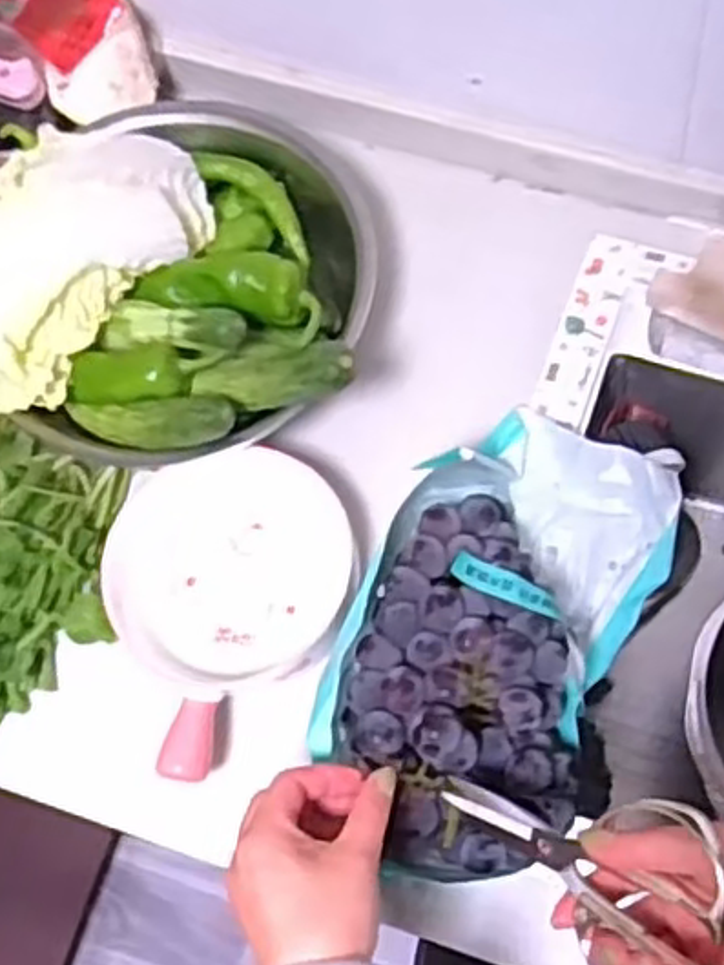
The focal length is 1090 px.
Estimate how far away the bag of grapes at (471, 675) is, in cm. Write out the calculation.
Edges: (570, 430), (399, 876)
Actual span ≈ 27.6 cm
Apparent span = √((570 - 399)² + (876 - 430)²) = 478 px
Distance = focal length × actual span / apparent span = 1090 × 27.6 / 478 = 62.9 cm
